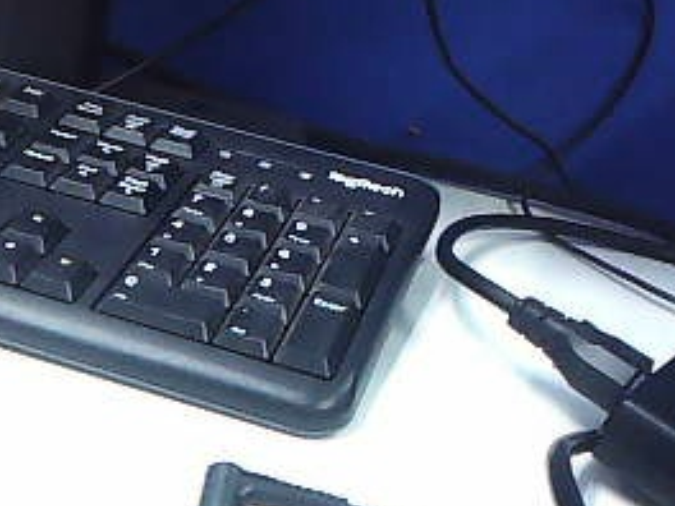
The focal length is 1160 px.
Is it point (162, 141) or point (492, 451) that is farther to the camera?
point (162, 141)

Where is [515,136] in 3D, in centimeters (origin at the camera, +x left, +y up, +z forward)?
(-8.6, 5.6, 57.6)

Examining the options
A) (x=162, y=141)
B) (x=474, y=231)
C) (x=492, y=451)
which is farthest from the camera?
(x=474, y=231)

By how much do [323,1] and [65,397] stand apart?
0.296 metres

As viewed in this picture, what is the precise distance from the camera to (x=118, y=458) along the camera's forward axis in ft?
1.012

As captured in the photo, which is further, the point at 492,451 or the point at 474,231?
the point at 474,231

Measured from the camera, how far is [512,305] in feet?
1.254

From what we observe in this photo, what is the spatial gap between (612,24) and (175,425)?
12.55 inches

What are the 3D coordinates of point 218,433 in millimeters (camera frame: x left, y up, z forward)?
(34, -52, 330)

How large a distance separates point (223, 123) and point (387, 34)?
0.090 metres

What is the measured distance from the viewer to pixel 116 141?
429 millimetres

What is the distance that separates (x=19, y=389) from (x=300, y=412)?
0.268ft

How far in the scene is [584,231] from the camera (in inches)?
20.41

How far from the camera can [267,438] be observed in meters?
0.332

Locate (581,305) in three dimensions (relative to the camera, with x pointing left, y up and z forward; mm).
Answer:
(-94, -21, 461)

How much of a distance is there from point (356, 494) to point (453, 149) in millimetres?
295

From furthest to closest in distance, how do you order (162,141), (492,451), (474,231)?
(474,231)
(162,141)
(492,451)

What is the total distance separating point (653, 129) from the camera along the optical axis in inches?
22.18

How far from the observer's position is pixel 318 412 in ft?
1.089

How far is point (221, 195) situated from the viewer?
16.15 inches

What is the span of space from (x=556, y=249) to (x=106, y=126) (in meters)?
0.199

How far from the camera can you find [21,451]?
0.303 metres
